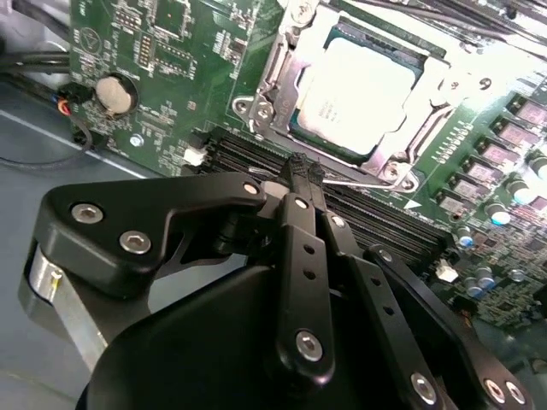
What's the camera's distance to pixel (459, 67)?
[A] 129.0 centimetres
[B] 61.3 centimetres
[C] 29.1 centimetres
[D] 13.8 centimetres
[D]
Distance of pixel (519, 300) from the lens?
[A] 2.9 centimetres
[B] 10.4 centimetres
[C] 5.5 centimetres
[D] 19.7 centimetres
[D]
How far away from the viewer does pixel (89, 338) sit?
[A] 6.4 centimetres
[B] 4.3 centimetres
[A]
